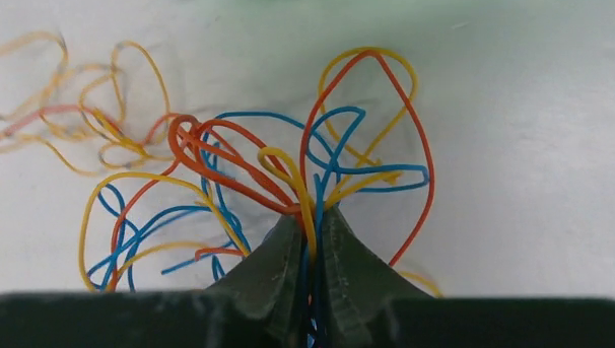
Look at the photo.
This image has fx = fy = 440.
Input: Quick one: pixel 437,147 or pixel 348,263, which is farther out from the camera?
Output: pixel 437,147
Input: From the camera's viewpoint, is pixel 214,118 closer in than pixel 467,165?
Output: no
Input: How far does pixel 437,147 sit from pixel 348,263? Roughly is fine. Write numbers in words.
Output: four inches
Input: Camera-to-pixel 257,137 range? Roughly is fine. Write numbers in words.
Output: eight inches
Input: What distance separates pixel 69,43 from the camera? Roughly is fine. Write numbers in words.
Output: nine inches
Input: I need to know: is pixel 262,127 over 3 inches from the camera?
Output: yes
